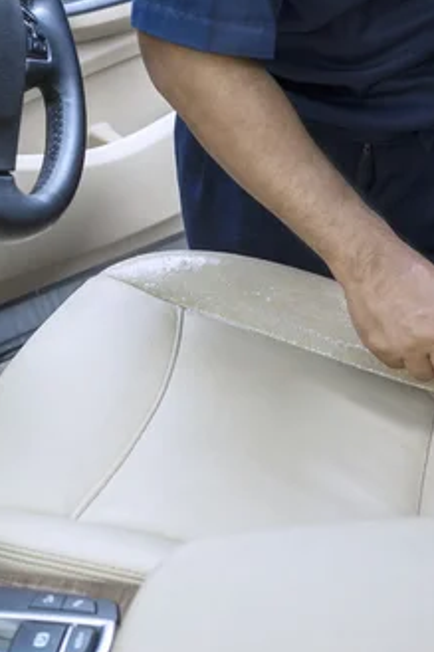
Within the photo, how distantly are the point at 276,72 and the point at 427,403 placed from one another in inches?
14.1

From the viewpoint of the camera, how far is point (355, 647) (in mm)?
647

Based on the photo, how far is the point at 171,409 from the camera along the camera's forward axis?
1064 millimetres

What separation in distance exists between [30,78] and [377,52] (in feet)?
1.03

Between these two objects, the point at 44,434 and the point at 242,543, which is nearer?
the point at 242,543

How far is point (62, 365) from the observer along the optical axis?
1100 mm

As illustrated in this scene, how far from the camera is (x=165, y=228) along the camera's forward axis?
1.99 meters

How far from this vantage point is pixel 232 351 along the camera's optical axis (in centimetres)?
112

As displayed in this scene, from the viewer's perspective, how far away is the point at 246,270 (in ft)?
3.98

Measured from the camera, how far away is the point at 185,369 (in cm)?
110

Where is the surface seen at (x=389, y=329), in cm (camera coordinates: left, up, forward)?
(-14, 0, 106)

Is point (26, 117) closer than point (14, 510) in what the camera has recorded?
No

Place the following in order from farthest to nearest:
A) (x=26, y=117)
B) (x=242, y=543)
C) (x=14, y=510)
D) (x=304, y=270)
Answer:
(x=26, y=117)
(x=304, y=270)
(x=14, y=510)
(x=242, y=543)

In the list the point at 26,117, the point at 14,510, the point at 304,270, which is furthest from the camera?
the point at 26,117

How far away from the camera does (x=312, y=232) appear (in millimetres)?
1122

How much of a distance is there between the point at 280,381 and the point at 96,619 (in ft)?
1.05

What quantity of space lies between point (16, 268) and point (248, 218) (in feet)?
1.65

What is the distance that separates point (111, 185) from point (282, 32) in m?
0.68

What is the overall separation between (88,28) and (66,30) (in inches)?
24.0

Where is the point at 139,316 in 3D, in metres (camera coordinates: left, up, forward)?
(0.07, 0.01, 1.15)

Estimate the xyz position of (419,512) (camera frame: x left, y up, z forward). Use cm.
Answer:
(-15, -14, 102)

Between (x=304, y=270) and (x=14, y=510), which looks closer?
(x=14, y=510)

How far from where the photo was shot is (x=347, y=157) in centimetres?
134
